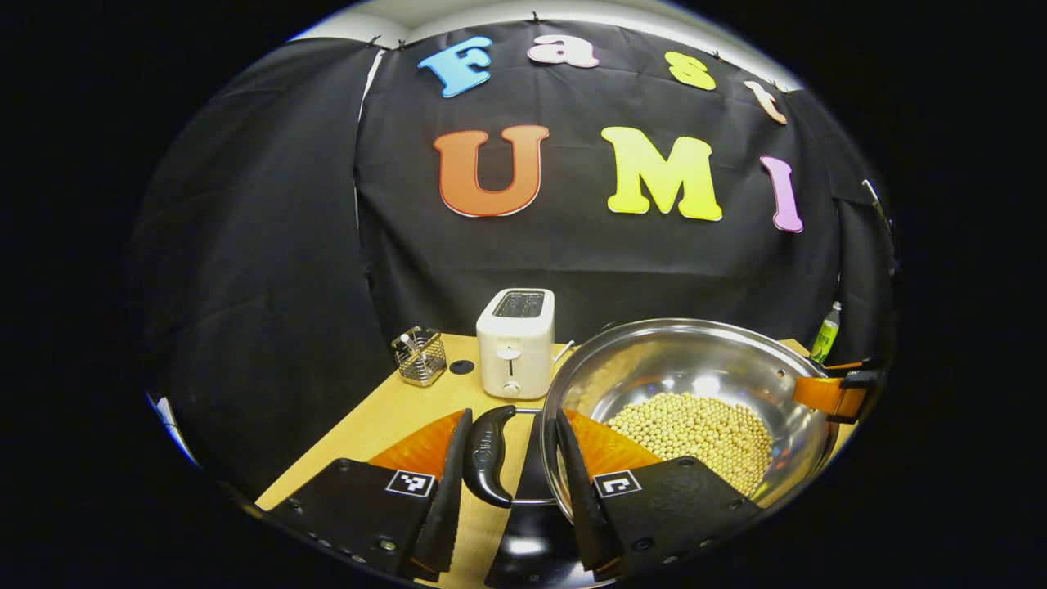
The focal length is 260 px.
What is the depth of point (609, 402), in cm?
19.7
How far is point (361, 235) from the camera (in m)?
0.637
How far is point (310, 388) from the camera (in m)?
0.507
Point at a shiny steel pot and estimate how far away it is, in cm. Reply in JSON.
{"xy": [695, 368], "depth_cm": 20.5}
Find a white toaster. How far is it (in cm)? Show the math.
Location: (516, 342)
Opposite edges: (478, 343), (553, 343)
Span in the image = 553 - 478 = 75 px
Physical span ≈ 11.4 cm
Distance from the camera = focal length · physical span / span in the image = 260 · 11.4 / 75 = 39.5 cm
